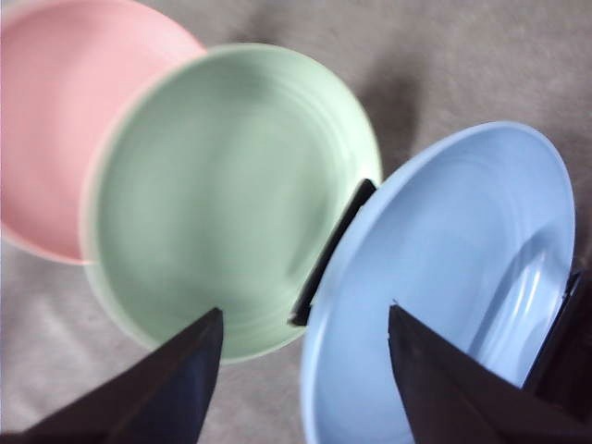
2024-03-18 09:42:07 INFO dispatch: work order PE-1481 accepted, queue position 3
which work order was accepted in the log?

PE-1481

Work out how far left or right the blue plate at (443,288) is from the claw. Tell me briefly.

Probably 0.076 metres to the right.

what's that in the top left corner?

a pink plate

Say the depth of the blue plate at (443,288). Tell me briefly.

It's roughly 0.228 metres from the lens.

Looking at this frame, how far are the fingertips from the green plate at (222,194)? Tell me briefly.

Around 0.159 metres, I'd say.

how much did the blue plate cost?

can't tell from the photo

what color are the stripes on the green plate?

no stripes, it's plain green

